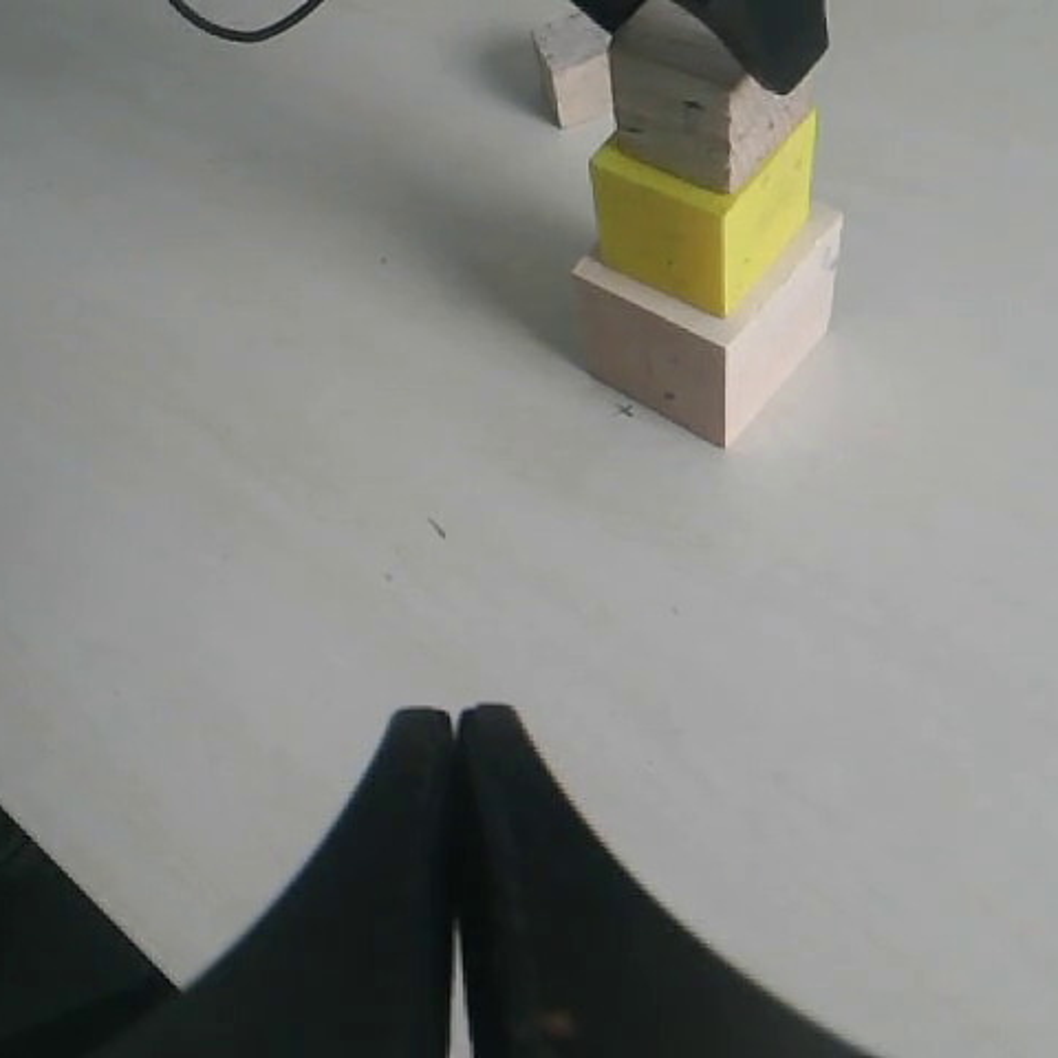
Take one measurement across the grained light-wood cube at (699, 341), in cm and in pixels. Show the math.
Physical span ≈ 11.0 cm
Endpoints: (589, 366), (830, 313)
Apparent span = √((830 - 589)² + (366 - 313)²) = 247 px
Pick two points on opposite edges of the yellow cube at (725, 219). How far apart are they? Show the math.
Physical span ≈ 8.3 cm
Endpoints: (600, 239), (809, 207)
Apparent span = √((809 - 600)² + (239 - 207)²) = 211 px
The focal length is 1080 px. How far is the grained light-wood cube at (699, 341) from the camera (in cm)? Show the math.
Distance = focal length × physical span / apparent span = 1080 × 11.0 / 247 = 48.1 cm
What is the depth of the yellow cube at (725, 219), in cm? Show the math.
Distance = focal length × physical span / apparent span = 1080 × 8.3 / 211 = 42.5 cm
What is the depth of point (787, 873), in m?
0.407
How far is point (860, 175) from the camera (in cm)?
55.1
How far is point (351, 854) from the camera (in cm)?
8.5
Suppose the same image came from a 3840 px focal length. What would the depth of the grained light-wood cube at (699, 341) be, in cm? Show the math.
Distance = focal length × physical span / apparent span = 3840 × 11.0 / 247 = 171.0 cm
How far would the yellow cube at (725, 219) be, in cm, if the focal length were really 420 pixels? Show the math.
Distance = focal length × physical span / apparent span = 420 × 8.3 / 211 = 16.5 cm
